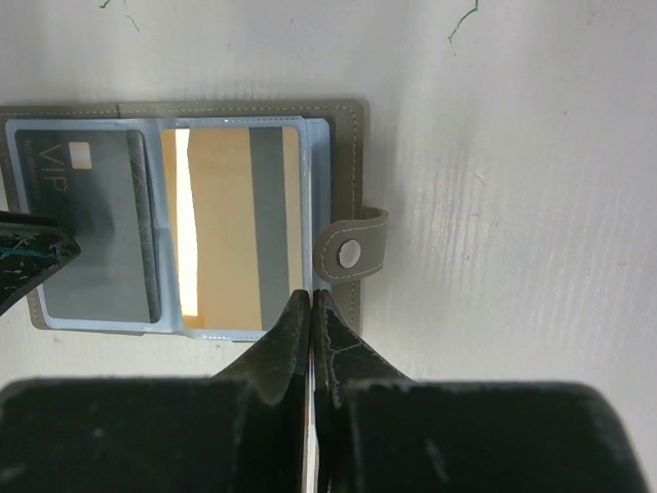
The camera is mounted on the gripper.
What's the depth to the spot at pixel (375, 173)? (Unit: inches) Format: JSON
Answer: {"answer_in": 7.1}
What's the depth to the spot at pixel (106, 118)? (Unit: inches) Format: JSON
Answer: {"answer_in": 7.2}
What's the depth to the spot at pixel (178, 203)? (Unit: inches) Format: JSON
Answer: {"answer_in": 7.1}
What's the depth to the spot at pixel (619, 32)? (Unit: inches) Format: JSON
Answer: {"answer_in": 6.2}
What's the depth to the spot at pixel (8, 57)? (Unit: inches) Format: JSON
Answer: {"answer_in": 7.2}
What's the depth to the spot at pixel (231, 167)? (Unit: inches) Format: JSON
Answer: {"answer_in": 6.8}
